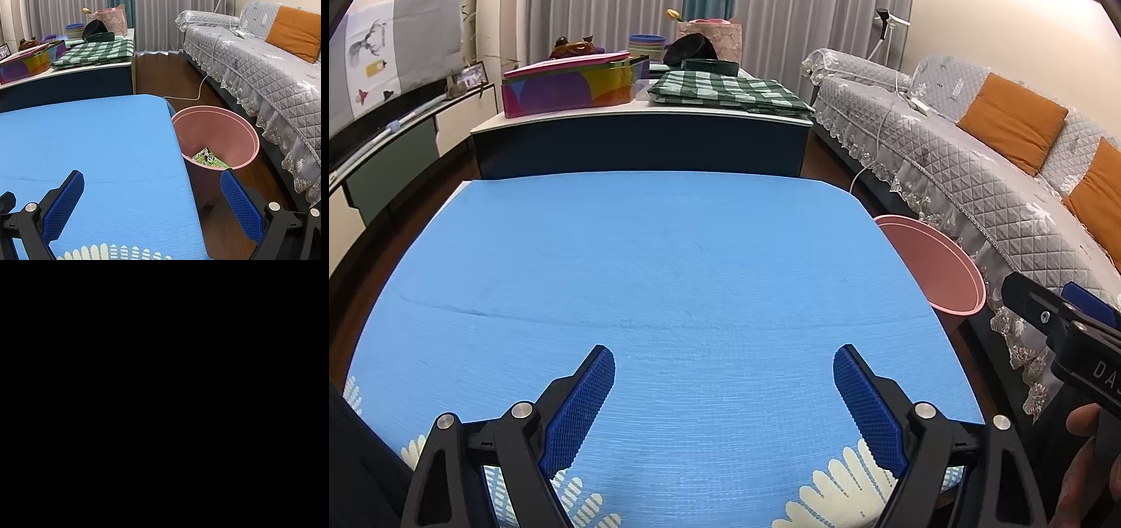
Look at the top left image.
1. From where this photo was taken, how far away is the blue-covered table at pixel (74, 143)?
About 332 millimeters
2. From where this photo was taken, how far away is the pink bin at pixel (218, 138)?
About 544 millimeters
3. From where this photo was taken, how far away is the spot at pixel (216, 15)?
About 1448 millimeters
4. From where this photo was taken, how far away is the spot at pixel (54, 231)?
About 61 millimeters
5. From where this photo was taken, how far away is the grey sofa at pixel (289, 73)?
About 446 millimeters
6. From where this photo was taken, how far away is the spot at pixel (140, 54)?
About 2045 millimeters
